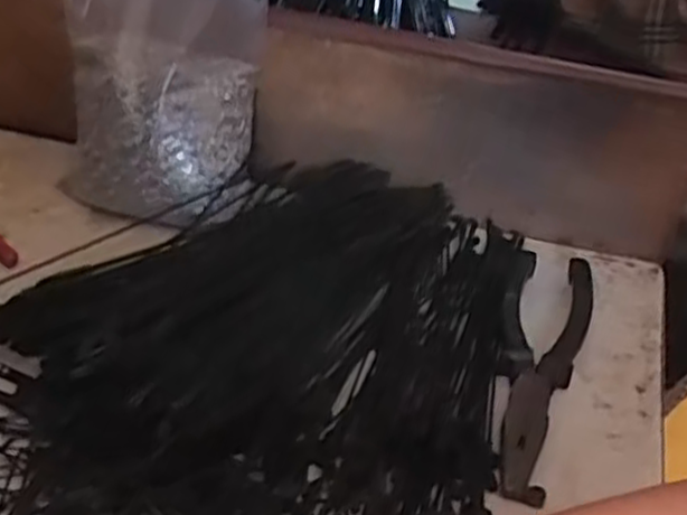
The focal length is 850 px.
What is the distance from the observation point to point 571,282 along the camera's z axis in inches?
19.88

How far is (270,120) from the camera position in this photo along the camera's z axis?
0.595 m

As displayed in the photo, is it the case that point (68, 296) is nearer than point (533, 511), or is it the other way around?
point (533, 511)

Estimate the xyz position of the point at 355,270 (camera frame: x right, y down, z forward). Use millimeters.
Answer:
(7, 8, 502)

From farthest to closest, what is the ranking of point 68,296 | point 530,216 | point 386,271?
1. point 530,216
2. point 386,271
3. point 68,296

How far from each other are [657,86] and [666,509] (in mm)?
305

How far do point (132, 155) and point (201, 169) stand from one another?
42mm

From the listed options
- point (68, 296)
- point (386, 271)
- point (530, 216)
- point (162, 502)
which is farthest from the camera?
point (530, 216)

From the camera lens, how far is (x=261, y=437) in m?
0.414

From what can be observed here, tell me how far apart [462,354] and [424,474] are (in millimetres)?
85

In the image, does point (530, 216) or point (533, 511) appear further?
point (530, 216)

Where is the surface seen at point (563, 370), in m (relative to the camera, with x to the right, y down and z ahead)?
(0.119, 0.061, 0.446)

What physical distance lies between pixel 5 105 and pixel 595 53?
21.60 inches

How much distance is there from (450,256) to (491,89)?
10.7cm

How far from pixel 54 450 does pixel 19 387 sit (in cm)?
5.3

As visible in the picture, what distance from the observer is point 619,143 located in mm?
529

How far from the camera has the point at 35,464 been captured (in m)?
0.396

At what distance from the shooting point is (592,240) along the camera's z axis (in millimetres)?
556

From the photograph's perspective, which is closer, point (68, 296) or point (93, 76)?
point (68, 296)

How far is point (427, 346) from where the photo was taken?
0.464 metres

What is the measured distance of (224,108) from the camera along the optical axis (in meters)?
0.547

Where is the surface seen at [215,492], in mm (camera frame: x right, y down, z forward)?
(-58, 106, 382)

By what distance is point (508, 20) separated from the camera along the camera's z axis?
925mm
